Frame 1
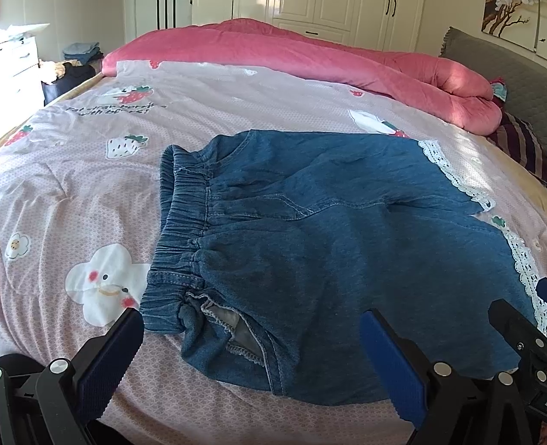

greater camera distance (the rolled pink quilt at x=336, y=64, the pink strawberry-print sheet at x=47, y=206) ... rolled pink quilt
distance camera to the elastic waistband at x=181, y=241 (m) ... 0.197
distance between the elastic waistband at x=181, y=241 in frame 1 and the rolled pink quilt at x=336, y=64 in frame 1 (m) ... 0.740
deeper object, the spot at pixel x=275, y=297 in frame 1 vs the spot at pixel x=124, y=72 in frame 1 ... spot at pixel x=124, y=72 in frame 1
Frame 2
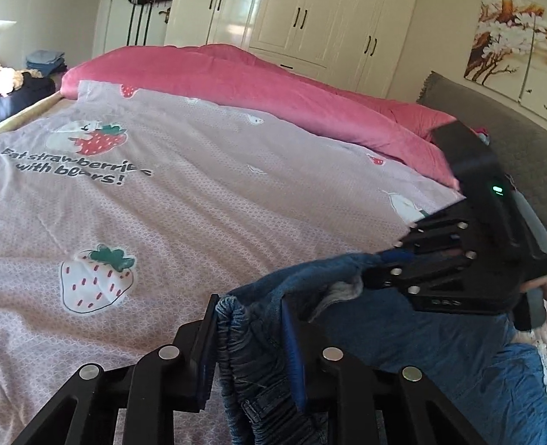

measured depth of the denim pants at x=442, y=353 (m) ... 0.174
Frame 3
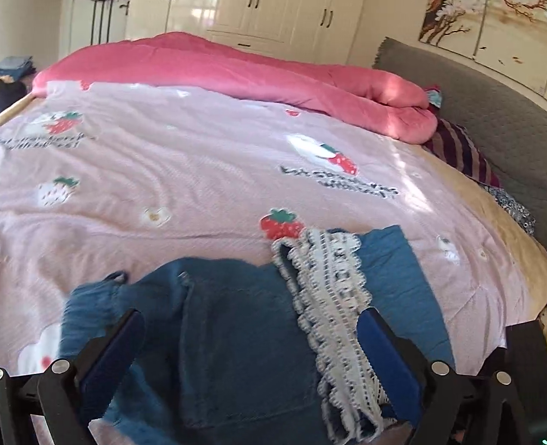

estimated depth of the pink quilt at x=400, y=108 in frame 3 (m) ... 1.077
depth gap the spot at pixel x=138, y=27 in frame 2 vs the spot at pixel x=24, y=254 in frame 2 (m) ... 1.975
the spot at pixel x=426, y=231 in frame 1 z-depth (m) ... 0.268
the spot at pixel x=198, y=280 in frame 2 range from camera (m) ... 0.198
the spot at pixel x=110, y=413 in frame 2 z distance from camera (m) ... 0.049
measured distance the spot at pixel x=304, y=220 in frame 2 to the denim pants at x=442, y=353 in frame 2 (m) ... 0.208
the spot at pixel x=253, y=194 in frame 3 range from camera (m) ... 0.364
